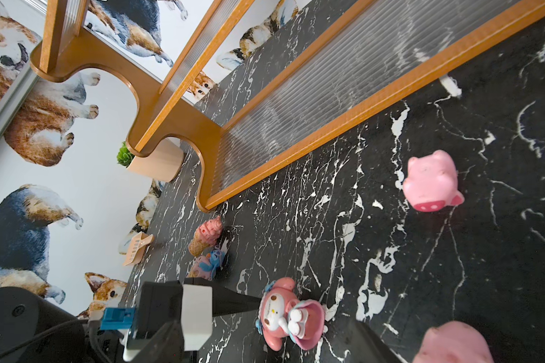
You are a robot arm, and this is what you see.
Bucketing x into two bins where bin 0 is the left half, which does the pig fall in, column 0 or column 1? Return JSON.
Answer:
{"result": "column 1"}
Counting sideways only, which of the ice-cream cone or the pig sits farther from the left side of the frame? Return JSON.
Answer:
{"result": "the pig"}
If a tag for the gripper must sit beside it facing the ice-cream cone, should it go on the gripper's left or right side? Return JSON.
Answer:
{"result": "left"}
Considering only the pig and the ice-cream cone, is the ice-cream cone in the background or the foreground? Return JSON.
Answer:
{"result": "the background"}
